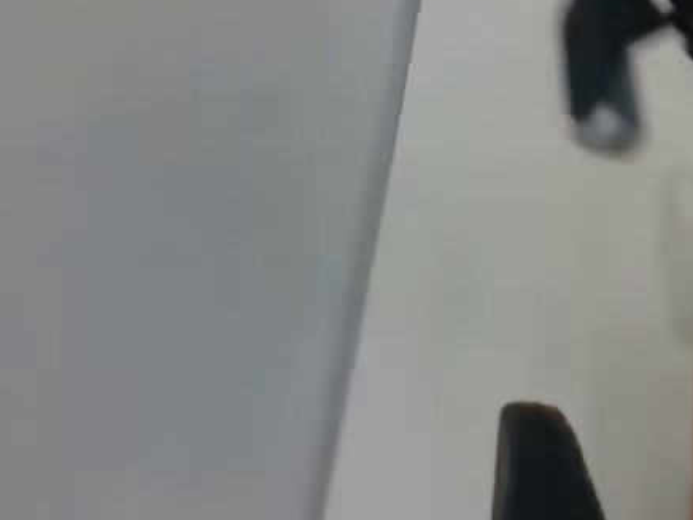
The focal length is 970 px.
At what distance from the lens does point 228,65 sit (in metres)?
0.676

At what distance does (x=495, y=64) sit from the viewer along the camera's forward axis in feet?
2.611

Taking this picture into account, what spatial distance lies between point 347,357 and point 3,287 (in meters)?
0.323

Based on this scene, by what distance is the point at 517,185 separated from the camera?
0.735 metres

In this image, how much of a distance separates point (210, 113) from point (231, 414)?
0.685 ft

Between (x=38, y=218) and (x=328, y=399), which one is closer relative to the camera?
(x=38, y=218)

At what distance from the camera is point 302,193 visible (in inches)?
29.29

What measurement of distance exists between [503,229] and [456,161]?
82 mm

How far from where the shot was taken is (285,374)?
2.392ft

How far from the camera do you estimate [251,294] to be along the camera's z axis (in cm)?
69.7

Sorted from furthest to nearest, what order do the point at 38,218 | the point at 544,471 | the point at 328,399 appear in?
the point at 328,399, the point at 38,218, the point at 544,471

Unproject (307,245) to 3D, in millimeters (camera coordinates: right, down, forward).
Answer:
(-30, -11, 750)

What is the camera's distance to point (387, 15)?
0.836 meters

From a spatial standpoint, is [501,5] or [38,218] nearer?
[38,218]

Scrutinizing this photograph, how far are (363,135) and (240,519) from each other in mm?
322

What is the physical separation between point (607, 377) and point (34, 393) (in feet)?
1.160

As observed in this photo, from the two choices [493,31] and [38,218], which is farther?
[493,31]

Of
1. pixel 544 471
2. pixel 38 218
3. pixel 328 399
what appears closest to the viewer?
pixel 544 471

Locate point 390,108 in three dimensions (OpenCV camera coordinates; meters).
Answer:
(0.038, -0.131, 0.843)

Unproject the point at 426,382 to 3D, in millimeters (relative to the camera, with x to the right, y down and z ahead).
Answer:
(59, 90, 710)

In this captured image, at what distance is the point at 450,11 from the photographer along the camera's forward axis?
0.848m

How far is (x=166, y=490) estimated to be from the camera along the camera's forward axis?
0.633m

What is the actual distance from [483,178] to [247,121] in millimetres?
192
